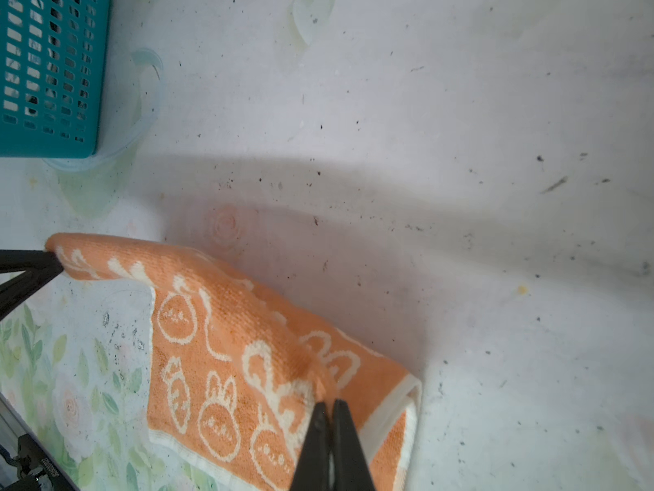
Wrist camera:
Prompt: Quick one: depth of the teal basket located at (22, 76)? Give it in centimeters.
Response: 25.0

Prompt: If you measured straight from the teal basket located at (22, 76) to point (265, 140) with a ruler, what would you get? Give it in centimeters.
Response: 22.7

Prompt: For this image, is the camera closer to point (142, 367) or not, when compared with point (161, 252)? True or false?
Response: False.

Prompt: Is it point (265, 140) or point (526, 60) that's farther from the camera?
Response: point (265, 140)

Prompt: Camera-to-point (569, 230) range? Give it in centimeters.
Response: 13.1

Prompt: How far from point (227, 437) is point (202, 447)? Give it in centimeters.
Response: 3.8

